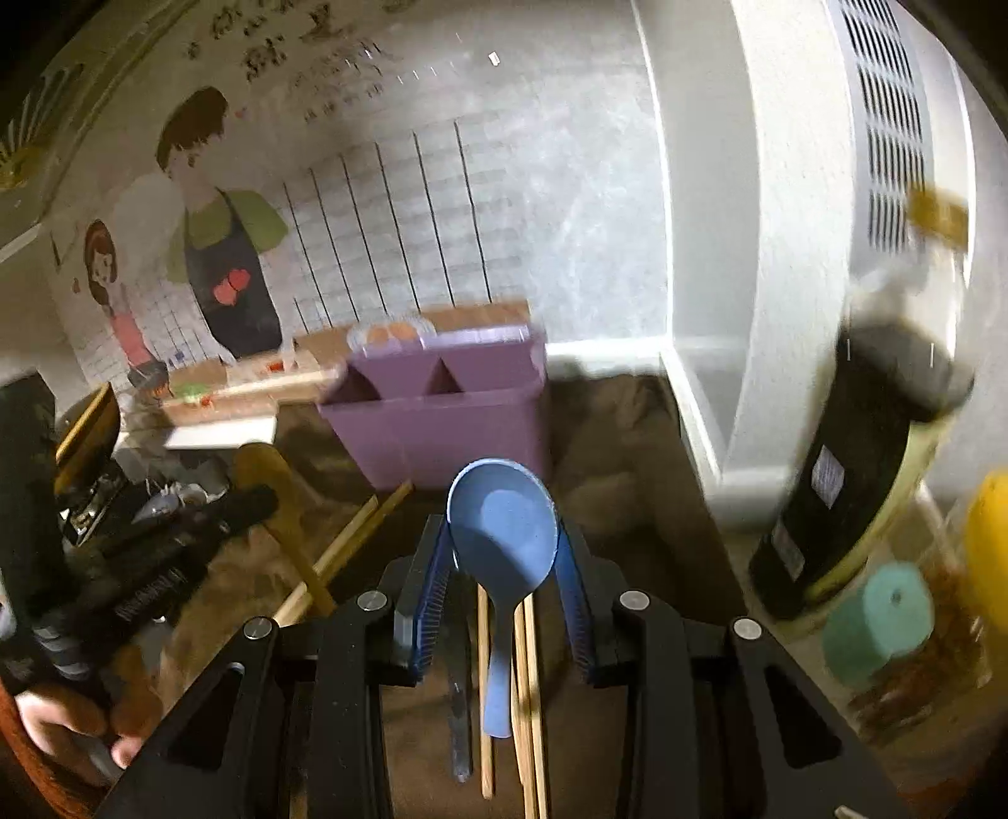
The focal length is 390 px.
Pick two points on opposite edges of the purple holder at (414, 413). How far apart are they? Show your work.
Physical size ≈ 13.0 cm
Edge pixels: (428, 342), (443, 488)
Size in pixels = √((443 - 428)² + (488 - 342)²) = 147 px
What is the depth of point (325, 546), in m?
0.310
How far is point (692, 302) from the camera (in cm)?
28.9
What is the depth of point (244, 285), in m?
0.407
